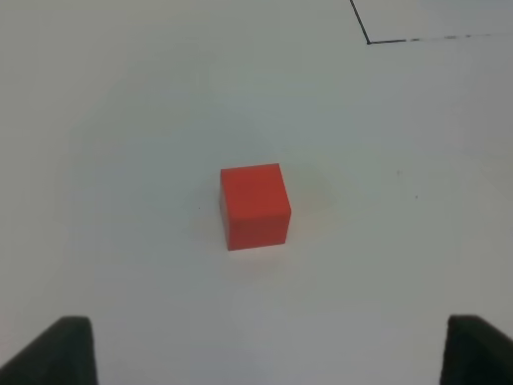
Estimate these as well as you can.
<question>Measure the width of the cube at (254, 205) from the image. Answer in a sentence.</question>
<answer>Width-wise, the cube at (254, 205) comes in at 42 millimetres.</answer>
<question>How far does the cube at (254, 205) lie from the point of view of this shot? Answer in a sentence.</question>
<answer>From the lens, the cube at (254, 205) is about 376 millimetres away.</answer>
